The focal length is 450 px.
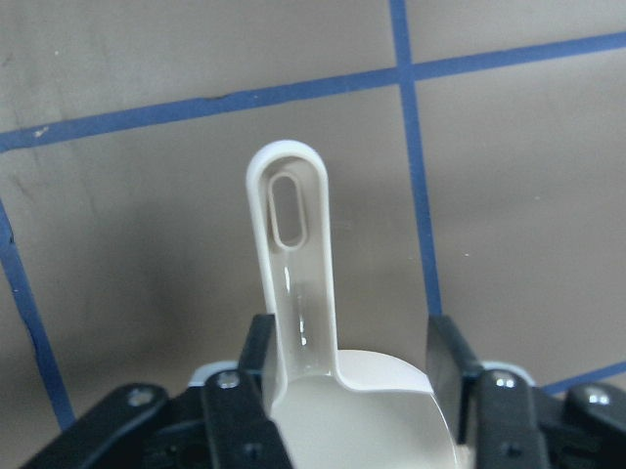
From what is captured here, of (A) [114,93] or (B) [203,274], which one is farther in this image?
(B) [203,274]

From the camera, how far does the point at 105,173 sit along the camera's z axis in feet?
0.880

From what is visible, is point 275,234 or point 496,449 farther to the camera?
point 275,234

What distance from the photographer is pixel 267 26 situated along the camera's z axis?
0.272 m

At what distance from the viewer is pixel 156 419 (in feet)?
0.316

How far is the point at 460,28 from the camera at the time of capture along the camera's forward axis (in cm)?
28.8

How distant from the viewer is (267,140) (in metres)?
0.281

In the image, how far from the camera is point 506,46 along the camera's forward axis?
0.297 m

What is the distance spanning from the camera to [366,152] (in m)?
0.293

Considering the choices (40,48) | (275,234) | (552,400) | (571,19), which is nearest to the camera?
(552,400)

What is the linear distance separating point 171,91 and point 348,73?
0.356 feet

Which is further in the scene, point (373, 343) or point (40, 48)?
point (373, 343)

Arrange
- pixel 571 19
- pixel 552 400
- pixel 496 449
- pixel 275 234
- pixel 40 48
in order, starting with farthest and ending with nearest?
pixel 571 19
pixel 40 48
pixel 275 234
pixel 552 400
pixel 496 449

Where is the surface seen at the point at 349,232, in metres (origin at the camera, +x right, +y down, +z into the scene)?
(0.021, -0.001, 0.299)

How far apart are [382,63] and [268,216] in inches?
5.31

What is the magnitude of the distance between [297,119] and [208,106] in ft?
0.179

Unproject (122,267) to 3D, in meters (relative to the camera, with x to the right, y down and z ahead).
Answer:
(-0.120, 0.021, 0.278)

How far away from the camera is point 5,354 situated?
10.90 inches

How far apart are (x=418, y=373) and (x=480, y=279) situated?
80 mm

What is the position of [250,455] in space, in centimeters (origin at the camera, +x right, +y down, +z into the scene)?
(-1.2, 4.0, 8.1)

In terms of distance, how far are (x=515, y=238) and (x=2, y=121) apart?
0.333 metres

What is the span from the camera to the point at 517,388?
0.334 ft

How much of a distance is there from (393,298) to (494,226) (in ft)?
0.288
